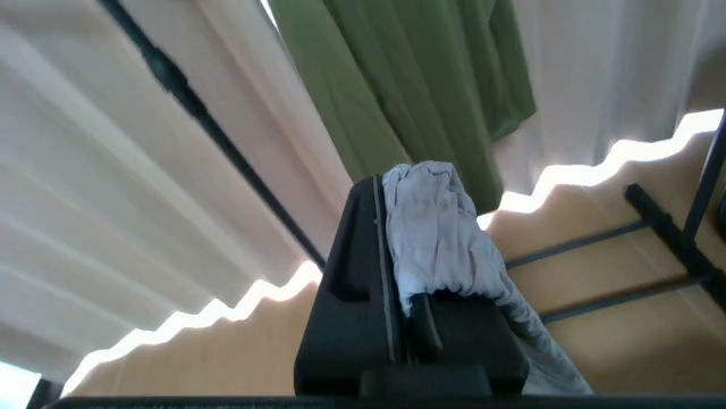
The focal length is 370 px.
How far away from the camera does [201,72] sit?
27.30 inches

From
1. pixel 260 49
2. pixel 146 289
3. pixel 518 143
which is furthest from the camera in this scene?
pixel 146 289

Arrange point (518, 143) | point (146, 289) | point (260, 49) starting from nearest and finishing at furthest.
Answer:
point (260, 49)
point (518, 143)
point (146, 289)

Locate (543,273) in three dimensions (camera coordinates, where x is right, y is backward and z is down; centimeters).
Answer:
(47.0, -92.9, 17.1)

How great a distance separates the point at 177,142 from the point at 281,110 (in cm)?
24.0

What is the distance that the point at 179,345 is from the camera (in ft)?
4.084

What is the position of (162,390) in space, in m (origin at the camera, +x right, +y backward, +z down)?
(-0.622, -1.179, 0.591)

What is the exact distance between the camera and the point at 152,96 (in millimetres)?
723

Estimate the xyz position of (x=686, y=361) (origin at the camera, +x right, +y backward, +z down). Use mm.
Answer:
(645, -719, 306)

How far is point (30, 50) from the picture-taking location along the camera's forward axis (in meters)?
0.653

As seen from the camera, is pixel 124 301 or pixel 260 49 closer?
pixel 260 49

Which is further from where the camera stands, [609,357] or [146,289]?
[146,289]

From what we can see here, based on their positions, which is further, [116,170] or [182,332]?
[182,332]

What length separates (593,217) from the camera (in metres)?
0.961

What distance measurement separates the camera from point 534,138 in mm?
870

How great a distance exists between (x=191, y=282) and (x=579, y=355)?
1.050 meters

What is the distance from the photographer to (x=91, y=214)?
0.912m

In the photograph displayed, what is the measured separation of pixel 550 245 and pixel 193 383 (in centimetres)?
111.3

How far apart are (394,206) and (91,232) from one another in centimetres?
109.8

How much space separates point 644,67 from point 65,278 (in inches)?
60.20

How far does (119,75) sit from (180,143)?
0.167 metres

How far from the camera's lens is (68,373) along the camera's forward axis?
129.3 cm

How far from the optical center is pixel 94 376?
1302mm
